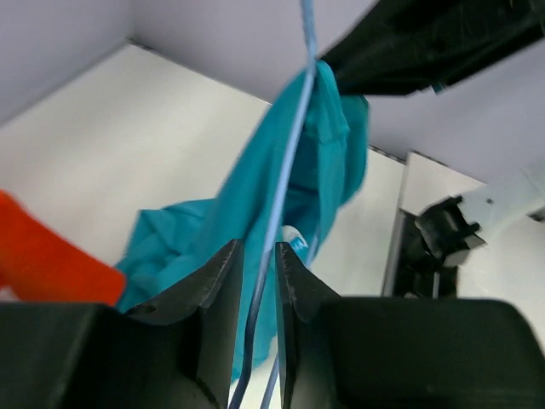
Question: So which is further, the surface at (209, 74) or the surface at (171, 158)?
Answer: the surface at (209, 74)

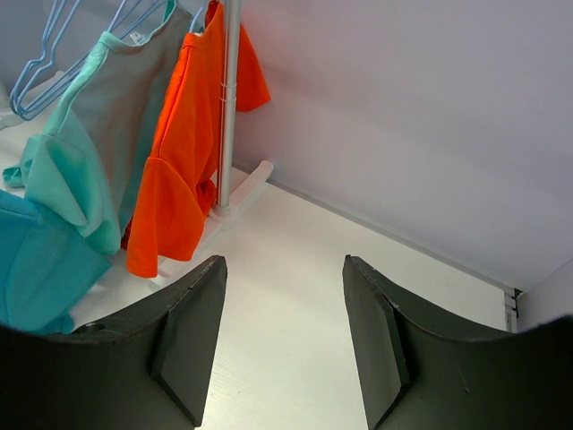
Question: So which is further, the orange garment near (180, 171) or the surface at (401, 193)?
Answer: the surface at (401, 193)

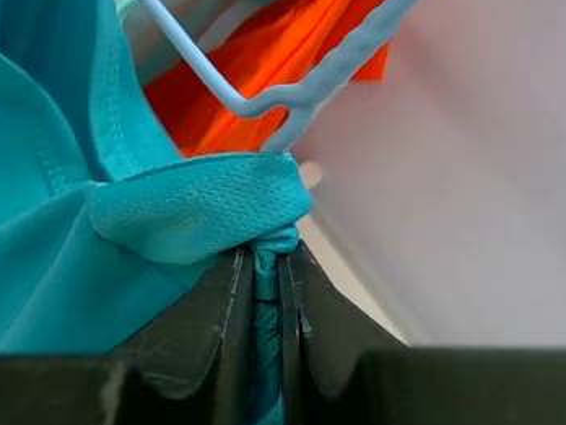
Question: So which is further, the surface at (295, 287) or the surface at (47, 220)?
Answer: the surface at (47, 220)

